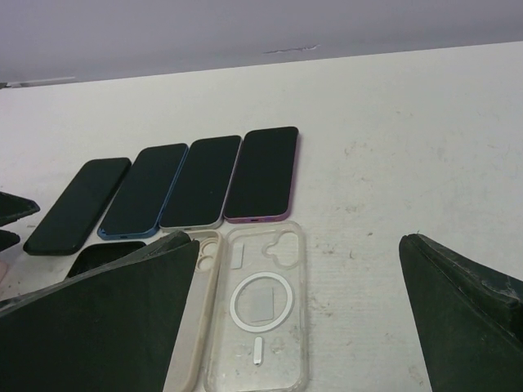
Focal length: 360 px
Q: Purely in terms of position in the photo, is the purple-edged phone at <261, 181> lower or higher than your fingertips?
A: Higher
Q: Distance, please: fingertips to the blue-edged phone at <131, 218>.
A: Around 11.9 inches
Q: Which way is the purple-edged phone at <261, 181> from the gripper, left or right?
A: Left
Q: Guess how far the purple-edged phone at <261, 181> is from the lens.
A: Around 15.5 inches
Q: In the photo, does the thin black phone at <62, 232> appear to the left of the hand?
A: Yes
